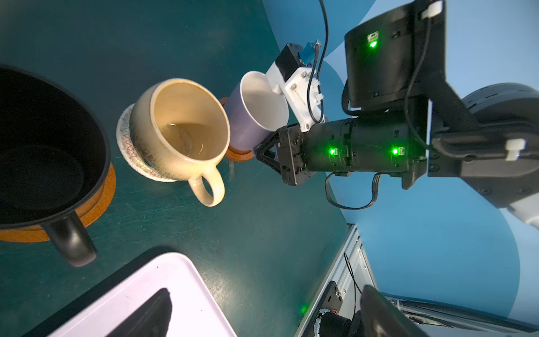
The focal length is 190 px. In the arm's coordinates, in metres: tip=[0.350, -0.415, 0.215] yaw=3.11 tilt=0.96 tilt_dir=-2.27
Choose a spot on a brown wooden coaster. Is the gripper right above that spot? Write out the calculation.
Brown wooden coaster: pixel (92, 208)
Where the gripper would land: (161, 258)
Error right in the image ≈ -0.072 m
Error up in the image ≈ 0.053 m
Image right, in the arm's axes = (cos(yaw), sin(yaw)) = (cos(3.11), sin(3.11)) = (-1.000, 0.032)
Image up, in the arm's axes = (-sin(yaw), cos(yaw)) = (-0.032, -1.000)
Move = error right * image right + error up * image up = -0.072 * (-1.000, 0.032) + 0.053 * (-0.032, -1.000) = (0.070, -0.055) m
Target = tip + move = (0.350, -0.415) + (0.070, -0.055) = (0.420, -0.470) m
Length of the move = sqrt(0.070^2 + (-0.055)^2) = 0.089 m
Lined up (within 0.02 m)? 0.089 >= 0.02, so no
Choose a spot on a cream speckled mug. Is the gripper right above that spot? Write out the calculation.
Cream speckled mug: pixel (178, 122)
Where the gripper would land: (161, 258)
Error right in the image ≈ -0.002 m
Error up in the image ≈ 0.164 m
Image right, in the arm's axes = (cos(yaw), sin(yaw)) = (cos(3.11), sin(3.11)) = (-1.000, 0.032)
Image up, in the arm's axes = (-sin(yaw), cos(yaw)) = (-0.032, -1.000)
Move = error right * image right + error up * image up = -0.002 * (-1.000, 0.032) + 0.164 * (-0.032, -1.000) = (-0.003, -0.164) m
Target = tip + move = (0.350, -0.415) + (-0.003, -0.164) = (0.347, -0.579) m
Length of the move = sqrt((-0.003)^2 + (-0.164)^2) = 0.164 m
Lined up (within 0.02 m)? 0.164 >= 0.02, so no
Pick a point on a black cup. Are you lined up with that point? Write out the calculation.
Black cup: pixel (55, 151)
Where the gripper would land: (161, 258)
Error right in the image ≈ -0.106 m
Error up in the image ≈ 0.102 m
Image right, in the arm's axes = (cos(yaw), sin(yaw)) = (cos(3.11), sin(3.11)) = (-1.000, 0.032)
Image up, in the arm's axes = (-sin(yaw), cos(yaw)) = (-0.032, -1.000)
Move = error right * image right + error up * image up = -0.106 * (-1.000, 0.032) + 0.102 * (-0.032, -1.000) = (0.103, -0.105) m
Target = tip + move = (0.350, -0.415) + (0.103, -0.105) = (0.453, -0.520) m
Length of the move = sqrt(0.103^2 + (-0.105)^2) = 0.147 m
Lined up (within 0.02 m)? 0.147 >= 0.02, so no
